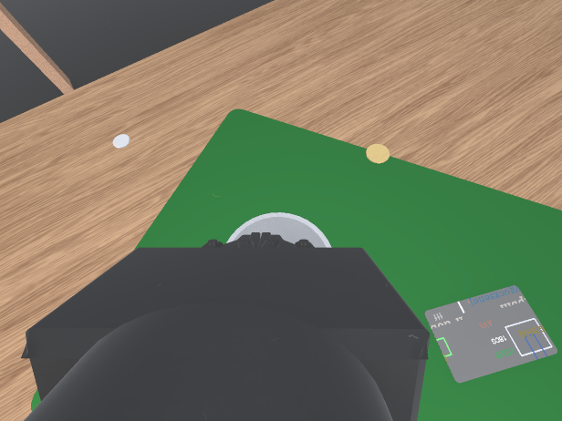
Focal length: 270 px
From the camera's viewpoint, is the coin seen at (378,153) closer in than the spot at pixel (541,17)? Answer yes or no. Yes.
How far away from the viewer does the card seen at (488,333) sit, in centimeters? 22.3cm.
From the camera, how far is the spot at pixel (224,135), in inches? 12.8in.
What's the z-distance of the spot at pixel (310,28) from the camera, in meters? 0.399m.
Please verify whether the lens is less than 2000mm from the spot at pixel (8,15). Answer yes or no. Yes.
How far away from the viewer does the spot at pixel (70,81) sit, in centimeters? 146.4cm.
